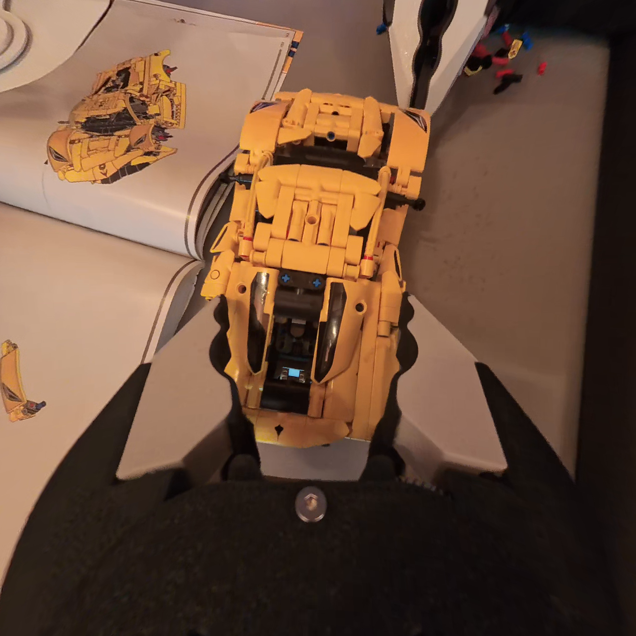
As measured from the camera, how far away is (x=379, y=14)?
0.273 metres

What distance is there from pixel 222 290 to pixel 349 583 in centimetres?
13.0

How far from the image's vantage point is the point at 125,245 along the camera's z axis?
0.639 feet

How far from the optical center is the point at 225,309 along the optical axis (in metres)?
0.118

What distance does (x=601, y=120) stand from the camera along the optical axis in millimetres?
241

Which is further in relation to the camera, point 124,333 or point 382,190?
point 124,333

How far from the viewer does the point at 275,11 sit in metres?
0.273

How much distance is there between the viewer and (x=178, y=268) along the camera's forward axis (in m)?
0.188

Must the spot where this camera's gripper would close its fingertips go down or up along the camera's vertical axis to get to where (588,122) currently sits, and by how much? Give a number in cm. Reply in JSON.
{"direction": "up", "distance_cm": 16.2}

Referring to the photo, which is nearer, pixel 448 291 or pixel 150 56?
pixel 448 291

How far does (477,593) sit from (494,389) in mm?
52

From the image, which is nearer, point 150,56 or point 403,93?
point 403,93

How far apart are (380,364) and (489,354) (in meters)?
0.107

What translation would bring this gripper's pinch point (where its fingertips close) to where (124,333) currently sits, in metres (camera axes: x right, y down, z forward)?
(-0.131, 0.025, 0.028)

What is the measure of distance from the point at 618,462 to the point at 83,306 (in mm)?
353

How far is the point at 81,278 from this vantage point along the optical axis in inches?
7.36

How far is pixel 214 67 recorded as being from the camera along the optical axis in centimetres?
25.3

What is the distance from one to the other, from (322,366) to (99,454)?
0.089m

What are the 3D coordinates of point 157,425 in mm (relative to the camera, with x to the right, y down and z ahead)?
(-41, 27, 68)

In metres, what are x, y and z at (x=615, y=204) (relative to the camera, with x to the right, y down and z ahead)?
(0.231, -0.088, 0.207)

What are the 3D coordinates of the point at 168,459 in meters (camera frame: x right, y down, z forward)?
(-0.034, 0.032, 0.061)

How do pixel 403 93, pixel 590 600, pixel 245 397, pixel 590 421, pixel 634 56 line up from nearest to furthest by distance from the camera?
pixel 590 600, pixel 245 397, pixel 590 421, pixel 403 93, pixel 634 56

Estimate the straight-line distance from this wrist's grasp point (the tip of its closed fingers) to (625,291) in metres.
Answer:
0.215

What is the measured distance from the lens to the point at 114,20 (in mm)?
268

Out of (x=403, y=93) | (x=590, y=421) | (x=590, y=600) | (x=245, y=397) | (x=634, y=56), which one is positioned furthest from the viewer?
(x=634, y=56)

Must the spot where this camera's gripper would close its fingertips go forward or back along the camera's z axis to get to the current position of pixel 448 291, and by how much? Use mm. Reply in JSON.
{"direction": "forward", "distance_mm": 50}

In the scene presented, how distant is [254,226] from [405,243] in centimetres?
12.2
